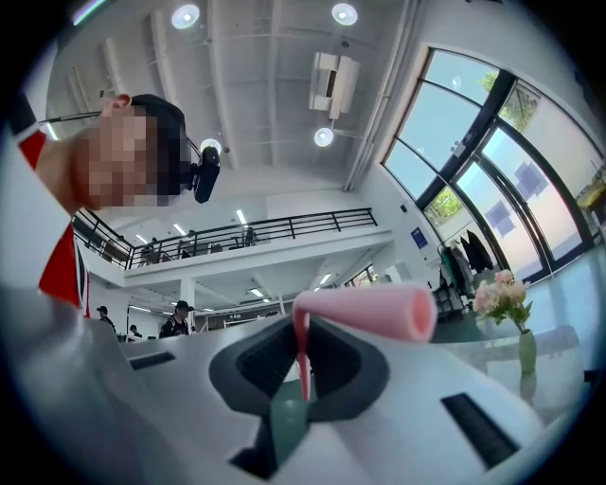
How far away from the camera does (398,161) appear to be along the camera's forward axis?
3288mm

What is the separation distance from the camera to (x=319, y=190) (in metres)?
4.797

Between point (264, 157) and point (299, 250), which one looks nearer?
point (299, 250)

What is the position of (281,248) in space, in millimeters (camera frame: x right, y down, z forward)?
(-534, 130, 3183)

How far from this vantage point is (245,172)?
15.092 feet

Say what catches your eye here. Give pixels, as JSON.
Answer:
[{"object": "straw", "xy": [365, 313]}]

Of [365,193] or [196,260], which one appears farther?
[365,193]

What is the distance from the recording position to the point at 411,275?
10.529 ft

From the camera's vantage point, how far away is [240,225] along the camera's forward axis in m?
3.628

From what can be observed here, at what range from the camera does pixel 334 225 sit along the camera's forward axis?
4018mm

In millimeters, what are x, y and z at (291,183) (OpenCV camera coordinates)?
(-482, -2022, 4609)

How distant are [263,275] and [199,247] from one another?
2.011 meters

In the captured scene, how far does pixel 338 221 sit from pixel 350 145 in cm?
289.3

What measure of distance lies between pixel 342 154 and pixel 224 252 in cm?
501.3

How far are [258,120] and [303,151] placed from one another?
1.805 metres

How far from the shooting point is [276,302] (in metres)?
2.850

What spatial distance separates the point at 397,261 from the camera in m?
3.678
